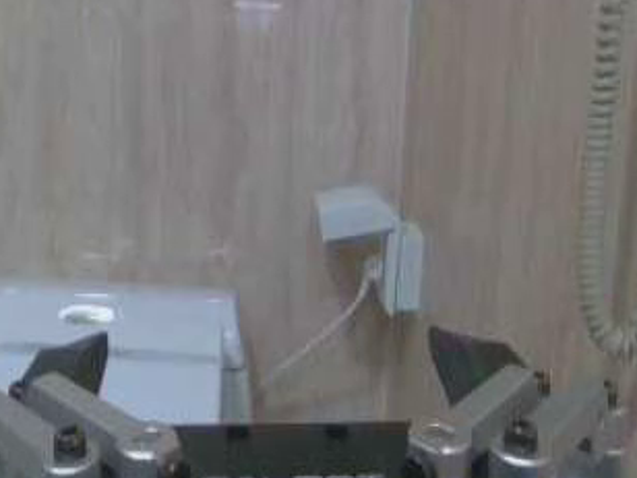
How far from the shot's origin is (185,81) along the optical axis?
3.454 feet

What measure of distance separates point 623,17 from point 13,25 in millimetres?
867

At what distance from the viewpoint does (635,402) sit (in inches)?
21.38

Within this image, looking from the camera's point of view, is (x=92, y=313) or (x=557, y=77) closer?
(x=557, y=77)

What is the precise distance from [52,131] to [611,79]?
827mm

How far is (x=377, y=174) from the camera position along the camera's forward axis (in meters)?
1.13

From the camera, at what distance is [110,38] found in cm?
102.4

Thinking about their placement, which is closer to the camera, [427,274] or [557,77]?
[557,77]

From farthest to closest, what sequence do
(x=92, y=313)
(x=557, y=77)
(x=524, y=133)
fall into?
(x=92, y=313), (x=524, y=133), (x=557, y=77)

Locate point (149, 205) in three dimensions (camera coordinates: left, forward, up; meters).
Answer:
(0.279, 1.077, 0.041)

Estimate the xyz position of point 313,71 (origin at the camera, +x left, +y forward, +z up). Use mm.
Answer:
(11, 1084, 206)

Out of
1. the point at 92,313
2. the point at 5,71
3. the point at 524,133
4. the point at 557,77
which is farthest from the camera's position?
the point at 5,71

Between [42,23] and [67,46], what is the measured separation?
0.05m

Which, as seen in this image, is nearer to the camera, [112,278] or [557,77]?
[557,77]

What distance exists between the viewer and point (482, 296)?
82.5 centimetres

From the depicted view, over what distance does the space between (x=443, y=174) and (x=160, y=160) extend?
0.45m

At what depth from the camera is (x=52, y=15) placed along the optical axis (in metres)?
1.00

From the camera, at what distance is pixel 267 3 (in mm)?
1056

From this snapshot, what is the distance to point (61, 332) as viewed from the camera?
81.2 cm

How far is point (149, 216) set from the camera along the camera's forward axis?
1079 millimetres

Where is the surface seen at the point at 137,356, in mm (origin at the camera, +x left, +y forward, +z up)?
(224, 814, -108)

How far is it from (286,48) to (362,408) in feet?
1.55

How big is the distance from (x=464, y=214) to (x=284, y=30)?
0.38 m
